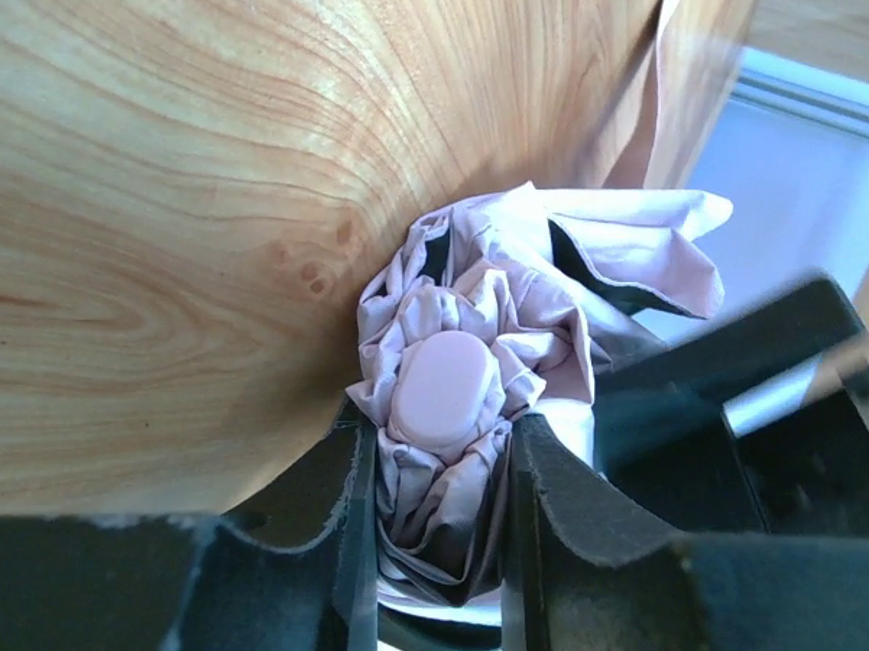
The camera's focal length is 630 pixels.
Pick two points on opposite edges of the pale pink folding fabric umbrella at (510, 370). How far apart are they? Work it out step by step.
Real size ≈ 5.8 cm
Endpoints: (377, 276), (591, 427)
Apparent size = sqrt((591 - 377)^2 + (427 - 276)^2) = 262 px
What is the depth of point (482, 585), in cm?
11.2
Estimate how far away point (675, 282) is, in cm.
19.6
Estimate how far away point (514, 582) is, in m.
0.097
